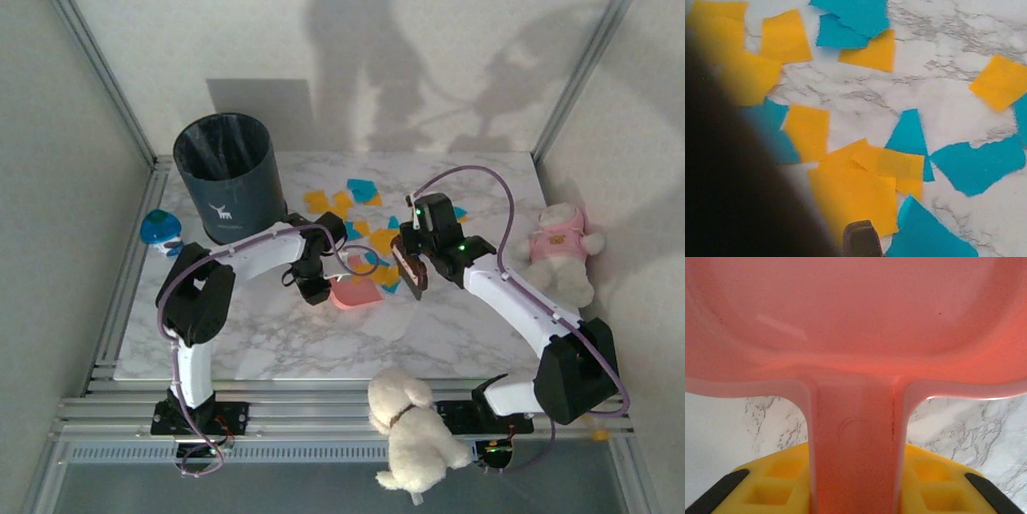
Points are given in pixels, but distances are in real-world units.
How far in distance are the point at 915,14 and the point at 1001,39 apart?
90 mm

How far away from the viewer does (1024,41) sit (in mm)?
339

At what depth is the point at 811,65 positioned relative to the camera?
1.145 ft

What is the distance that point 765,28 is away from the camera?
14.80 inches

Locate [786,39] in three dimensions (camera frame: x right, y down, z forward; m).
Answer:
(-0.069, -0.088, 0.367)

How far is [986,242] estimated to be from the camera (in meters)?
0.255

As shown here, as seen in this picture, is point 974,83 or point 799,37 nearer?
point 974,83

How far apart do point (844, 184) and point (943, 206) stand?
0.082 meters

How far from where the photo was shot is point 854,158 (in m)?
0.298

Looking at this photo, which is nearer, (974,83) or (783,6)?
(974,83)

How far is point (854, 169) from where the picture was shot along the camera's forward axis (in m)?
0.294

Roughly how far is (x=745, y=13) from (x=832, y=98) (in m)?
0.144

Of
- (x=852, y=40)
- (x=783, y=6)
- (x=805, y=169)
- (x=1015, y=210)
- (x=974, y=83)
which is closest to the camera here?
(x=1015, y=210)

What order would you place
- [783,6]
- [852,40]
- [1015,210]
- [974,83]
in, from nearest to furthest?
[1015,210] → [974,83] → [852,40] → [783,6]

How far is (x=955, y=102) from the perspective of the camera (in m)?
0.315

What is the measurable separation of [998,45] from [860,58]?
0.134 meters

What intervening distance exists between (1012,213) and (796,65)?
23.6 cm

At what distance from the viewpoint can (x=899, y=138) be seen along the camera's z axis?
0.303 meters

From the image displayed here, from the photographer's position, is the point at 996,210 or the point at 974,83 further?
the point at 974,83

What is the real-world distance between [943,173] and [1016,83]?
114 mm

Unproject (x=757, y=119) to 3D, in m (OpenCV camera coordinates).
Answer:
(-0.087, -0.007, 0.325)

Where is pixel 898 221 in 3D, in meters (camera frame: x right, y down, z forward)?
(0.033, 0.072, 0.269)

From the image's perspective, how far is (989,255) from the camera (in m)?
0.250
